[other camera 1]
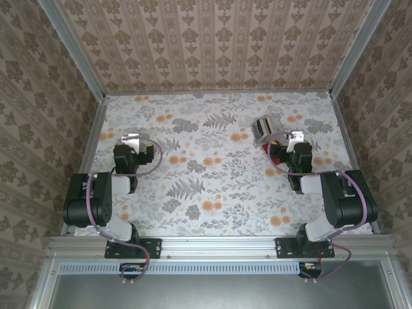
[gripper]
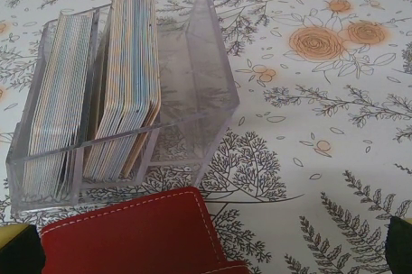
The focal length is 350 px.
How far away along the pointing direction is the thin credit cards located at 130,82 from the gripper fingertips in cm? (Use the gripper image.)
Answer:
7.0cm
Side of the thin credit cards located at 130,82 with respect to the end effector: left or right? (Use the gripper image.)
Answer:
left
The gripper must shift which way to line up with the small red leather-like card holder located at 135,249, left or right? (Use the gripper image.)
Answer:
left
